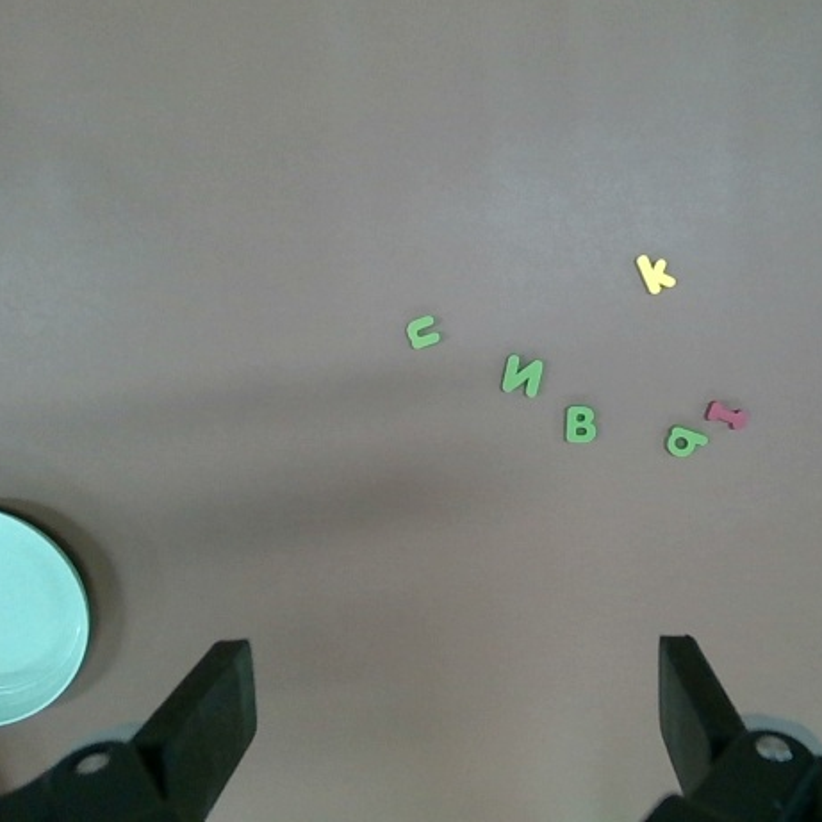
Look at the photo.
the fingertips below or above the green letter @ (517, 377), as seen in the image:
below
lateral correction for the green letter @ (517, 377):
right
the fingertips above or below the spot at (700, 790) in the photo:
above
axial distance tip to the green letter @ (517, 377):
16.7 in
